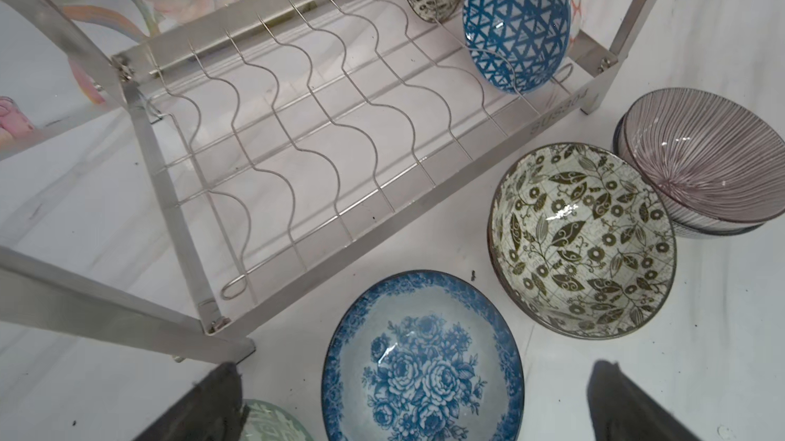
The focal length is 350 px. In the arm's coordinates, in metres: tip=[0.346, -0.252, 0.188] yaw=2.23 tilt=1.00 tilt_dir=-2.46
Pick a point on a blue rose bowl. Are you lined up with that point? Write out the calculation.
Blue rose bowl: at (423, 399)
Going straight down, the gripper lands at: (423, 399)
Offset right in the image ≈ 0.000 m
Offset up in the image ≈ 0.000 m
Image right, in the arm's axes = (cos(yaw), sin(yaw)) = (cos(2.23), sin(2.23)) = (-0.612, 0.790)
Image up, in the arm's axes = (-sin(yaw), cos(yaw)) = (-0.790, -0.612)
Move = offset right × image right + offset up × image up = 0.000 × (-0.612, 0.790) + 0.000 × (-0.790, -0.612) = (0.000, 0.000) m
Goal = tip + move = (0.346, -0.252) + (0.000, 0.000) = (0.346, -0.252) m
Length of the move = √(0.000² + 0.000²) = 0.000 m
Lined up (within 0.02 m)? 0.000 < 0.02, so yes
